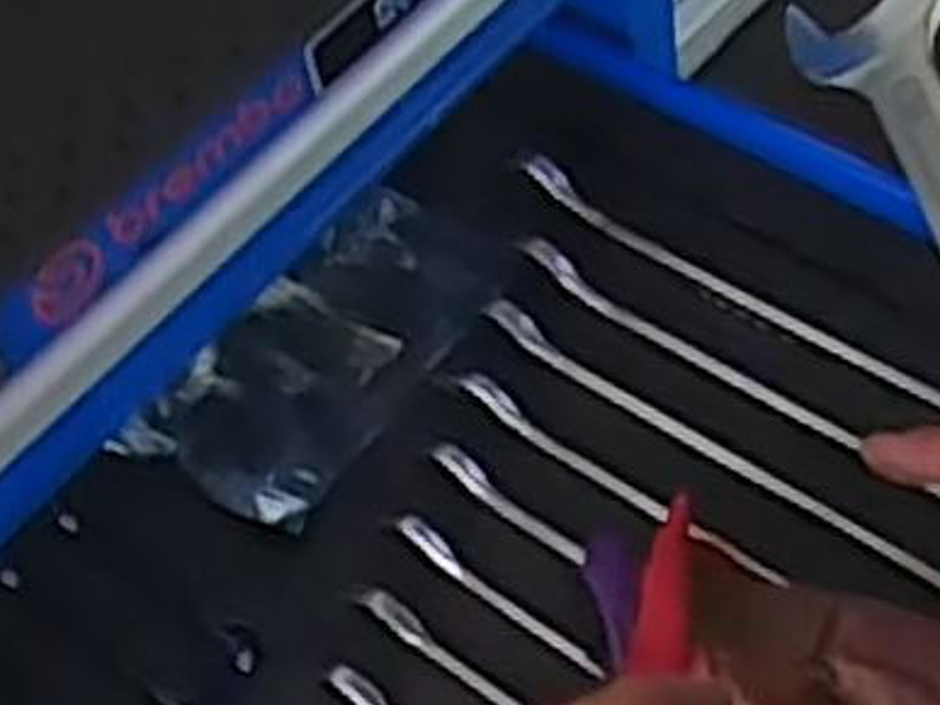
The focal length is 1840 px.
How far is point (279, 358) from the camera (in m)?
0.66
